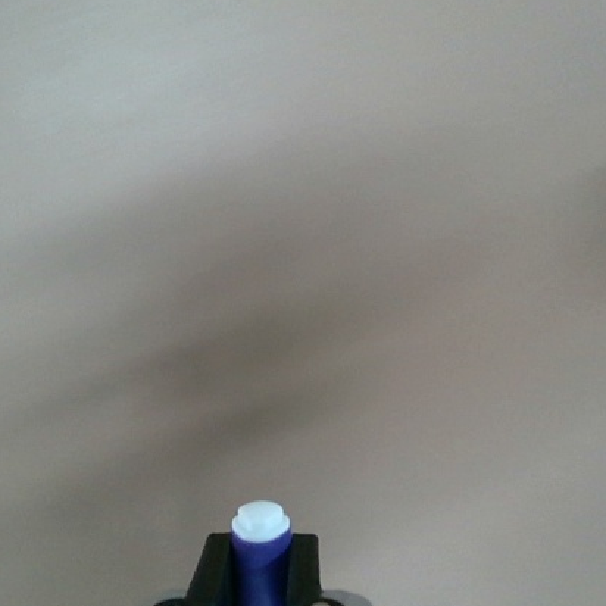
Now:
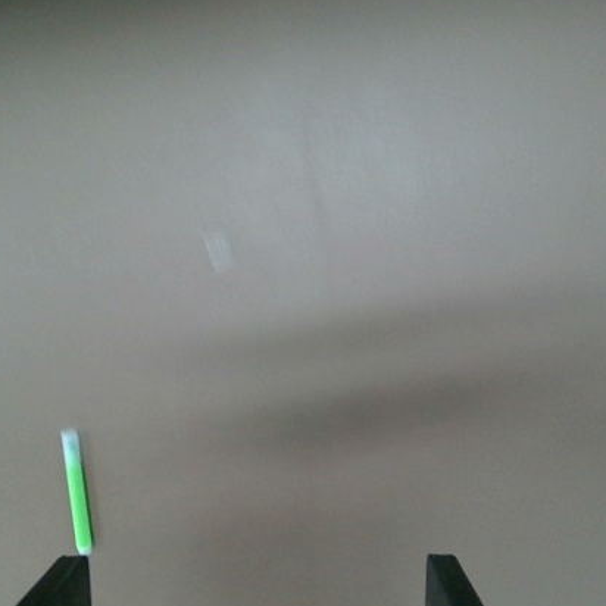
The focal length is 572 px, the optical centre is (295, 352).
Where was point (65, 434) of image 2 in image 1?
out of view
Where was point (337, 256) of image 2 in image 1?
[38, 165]
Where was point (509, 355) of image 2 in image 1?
[380, 271]
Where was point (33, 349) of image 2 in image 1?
out of view
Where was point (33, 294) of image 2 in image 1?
out of view
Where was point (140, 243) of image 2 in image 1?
out of view
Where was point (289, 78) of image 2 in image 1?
out of view
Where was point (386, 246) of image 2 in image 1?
[124, 127]
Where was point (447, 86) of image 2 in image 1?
out of view
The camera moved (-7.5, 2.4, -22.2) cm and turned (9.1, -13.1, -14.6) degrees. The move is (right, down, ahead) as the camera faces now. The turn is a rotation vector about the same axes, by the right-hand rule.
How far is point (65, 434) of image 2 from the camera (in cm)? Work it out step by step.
Match in image 1: out of view, so can't triangulate
Estimated depth ≈ 58.3 cm
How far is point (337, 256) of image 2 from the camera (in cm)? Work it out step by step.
Match in image 1: (38, 165)
Lens distortion: small
With the camera's turn undone = (38, 165) rotated by (-9.1, 13.1, 14.6) degrees = (227, 233)
Disparity in x = 227 - 337 = -110 px
Pixels from centre = 227 - 295 = -68 px
Depth = (focal length × move right - pixels from centre × move ahead) / disparity = (572 × (-7.5) - (-68) × (-22.2)) / (-110) = (-4290 - 1509.6) / (-110) = -5799.6 / (-110) = 52.7 cm
